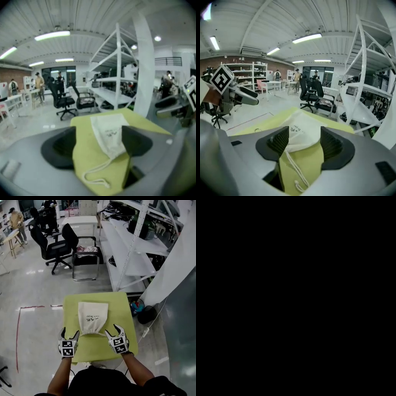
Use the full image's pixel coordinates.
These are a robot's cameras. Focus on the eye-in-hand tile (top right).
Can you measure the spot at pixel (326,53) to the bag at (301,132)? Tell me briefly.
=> Roughly 4.50 m.
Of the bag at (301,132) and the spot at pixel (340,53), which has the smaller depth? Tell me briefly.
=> The bag at (301,132) sits closer.
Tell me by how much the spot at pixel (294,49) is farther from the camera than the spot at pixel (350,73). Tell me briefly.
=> I'd say 1.75 m.
